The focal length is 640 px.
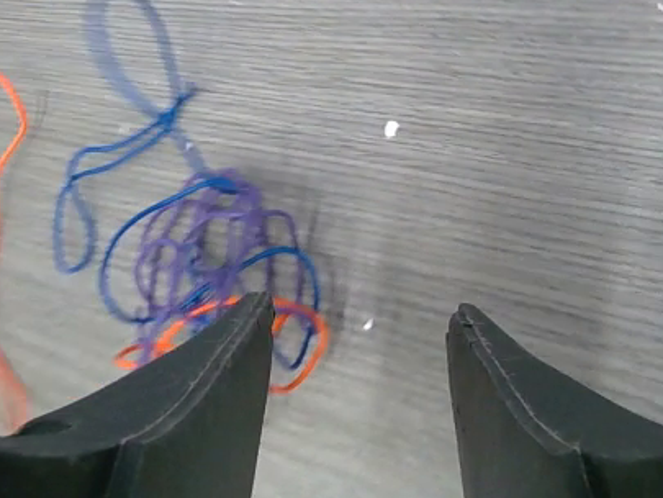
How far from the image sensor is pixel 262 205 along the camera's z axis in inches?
8.76

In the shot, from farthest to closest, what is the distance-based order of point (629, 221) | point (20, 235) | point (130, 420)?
point (20, 235) → point (629, 221) → point (130, 420)

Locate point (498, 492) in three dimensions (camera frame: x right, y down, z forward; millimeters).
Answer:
(24, 35, 92)

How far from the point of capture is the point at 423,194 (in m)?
0.194

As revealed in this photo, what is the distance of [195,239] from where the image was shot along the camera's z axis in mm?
237

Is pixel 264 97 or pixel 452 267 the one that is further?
pixel 264 97

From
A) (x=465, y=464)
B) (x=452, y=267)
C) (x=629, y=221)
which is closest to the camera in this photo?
(x=465, y=464)

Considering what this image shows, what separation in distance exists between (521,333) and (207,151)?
0.127 metres

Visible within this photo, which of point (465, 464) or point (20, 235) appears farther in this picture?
point (20, 235)

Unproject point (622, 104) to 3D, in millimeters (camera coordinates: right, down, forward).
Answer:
(78, -39, 165)

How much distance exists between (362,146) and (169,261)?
0.089 metres

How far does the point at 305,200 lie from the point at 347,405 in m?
0.068

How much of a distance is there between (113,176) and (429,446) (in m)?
0.159

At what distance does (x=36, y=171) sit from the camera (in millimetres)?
279

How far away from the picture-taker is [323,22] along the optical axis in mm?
210

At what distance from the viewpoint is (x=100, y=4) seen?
0.259m

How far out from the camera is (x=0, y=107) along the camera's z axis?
29.0cm

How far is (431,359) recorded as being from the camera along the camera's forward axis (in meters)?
0.193

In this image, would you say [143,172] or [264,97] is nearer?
[264,97]

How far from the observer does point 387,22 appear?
19.8cm

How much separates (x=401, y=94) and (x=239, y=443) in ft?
0.396

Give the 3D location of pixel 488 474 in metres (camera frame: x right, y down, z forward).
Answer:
(0.025, 0.035, 0.099)

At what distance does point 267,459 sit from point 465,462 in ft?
0.378
